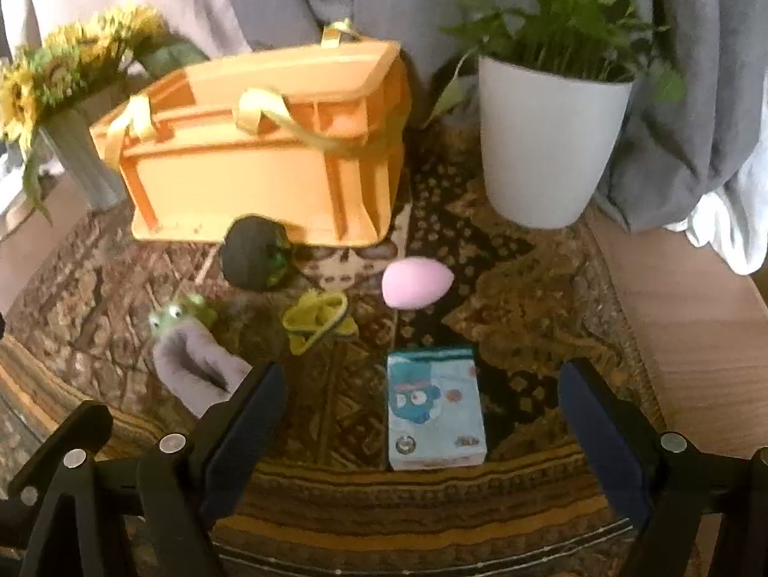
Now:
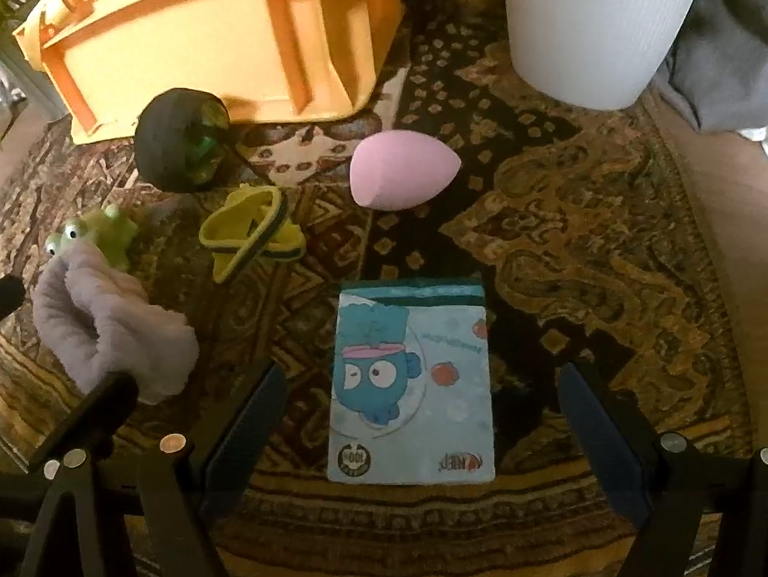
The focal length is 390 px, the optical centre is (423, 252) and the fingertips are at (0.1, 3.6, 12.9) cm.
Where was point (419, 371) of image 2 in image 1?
[439, 395]
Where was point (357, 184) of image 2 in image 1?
[387, 292]
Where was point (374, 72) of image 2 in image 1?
[389, 209]
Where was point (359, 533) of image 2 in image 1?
[404, 504]
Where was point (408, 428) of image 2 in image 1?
[435, 425]
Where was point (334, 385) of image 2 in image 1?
[390, 406]
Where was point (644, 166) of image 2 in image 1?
[581, 267]
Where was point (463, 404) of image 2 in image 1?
[466, 412]
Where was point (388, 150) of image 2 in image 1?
[408, 271]
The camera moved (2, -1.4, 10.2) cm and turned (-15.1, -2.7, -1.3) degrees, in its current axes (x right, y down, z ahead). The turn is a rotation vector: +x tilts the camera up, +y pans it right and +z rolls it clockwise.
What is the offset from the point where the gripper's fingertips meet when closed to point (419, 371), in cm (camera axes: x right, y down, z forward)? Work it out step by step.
Match in image 1: (439, 395)
Lens distortion: too large to triangulate
Depth ≈ 11.9 cm
Right of the camera = (x - centre x) * depth / focal length = (419 - 423) * 11.9 / 390 = -0.1 cm
Down from the camera = (y - centre y) * depth / focal length = (371 - 252) * 11.9 / 390 = 3.6 cm
From the fingertips = (right, down, depth) - fingertips = (-0.1, 3.6, 11.9) - (0.1, 3.6, 12.9) = (-0.2, 0.0, -1.0) cm
If I closed now, would that point be between the fingertips? yes
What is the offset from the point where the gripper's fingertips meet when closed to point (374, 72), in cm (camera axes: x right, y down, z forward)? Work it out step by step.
Match in image 1: (389, 209)
Lens distortion: too large to triangulate
Depth ≈ 23.0 cm
Right of the camera ≈ -3.1 cm
Down from the camera ≈ -11.6 cm
From the fingertips = (right, down, depth) - fingertips = (-3.1, -11.6, 23.0) - (0.1, 3.6, 12.9) = (-3.2, -15.2, 10.1) cm
If I closed now, would that point be between the fingertips? no
